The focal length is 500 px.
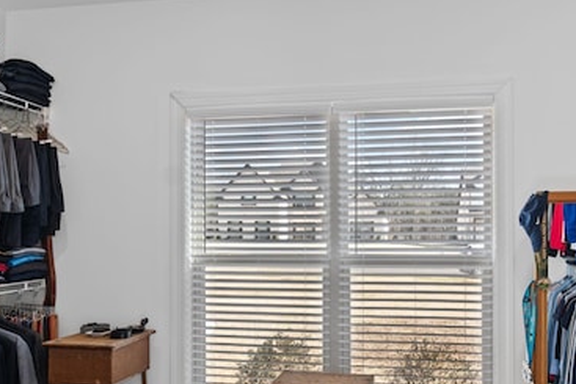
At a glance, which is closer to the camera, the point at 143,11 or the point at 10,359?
the point at 10,359

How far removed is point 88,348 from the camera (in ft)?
8.57

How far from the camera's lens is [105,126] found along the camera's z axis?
3290mm

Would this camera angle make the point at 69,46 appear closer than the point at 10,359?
No

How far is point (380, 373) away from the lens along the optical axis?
9.02 feet

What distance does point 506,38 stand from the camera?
271 cm

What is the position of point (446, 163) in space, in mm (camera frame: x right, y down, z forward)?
(887, -155, 2758)

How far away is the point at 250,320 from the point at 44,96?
1.85 m

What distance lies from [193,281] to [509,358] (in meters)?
1.87

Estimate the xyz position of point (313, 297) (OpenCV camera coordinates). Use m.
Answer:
(0.15, 0.62, 2.91)

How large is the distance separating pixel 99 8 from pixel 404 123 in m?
2.00

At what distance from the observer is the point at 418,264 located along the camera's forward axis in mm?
2748

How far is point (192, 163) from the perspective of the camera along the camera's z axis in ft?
10.4

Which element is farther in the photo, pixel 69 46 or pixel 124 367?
pixel 69 46

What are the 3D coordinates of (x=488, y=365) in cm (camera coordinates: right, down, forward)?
(111, 96, 261)

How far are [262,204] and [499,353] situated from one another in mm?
1586

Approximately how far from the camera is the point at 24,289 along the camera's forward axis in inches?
124

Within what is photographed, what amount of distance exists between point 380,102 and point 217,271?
1.38 m

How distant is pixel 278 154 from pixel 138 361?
1421 millimetres

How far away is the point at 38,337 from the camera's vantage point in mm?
2906

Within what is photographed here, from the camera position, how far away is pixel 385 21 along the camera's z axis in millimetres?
2886
